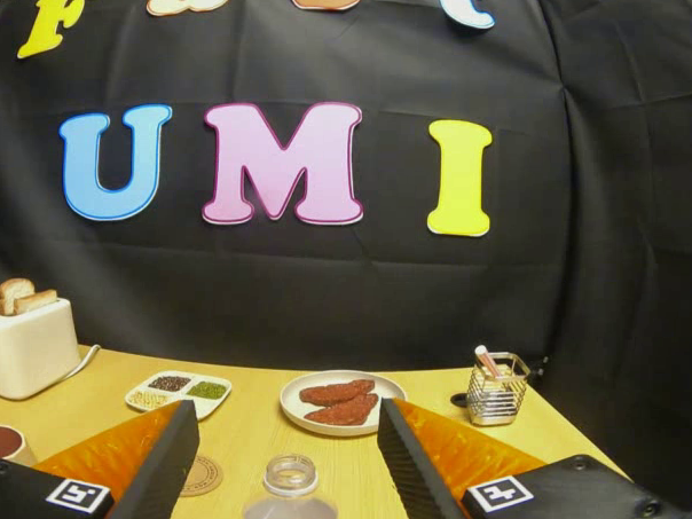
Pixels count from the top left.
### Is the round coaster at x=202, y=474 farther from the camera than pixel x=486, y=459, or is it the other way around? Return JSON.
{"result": "round coaster at x=202, y=474"}

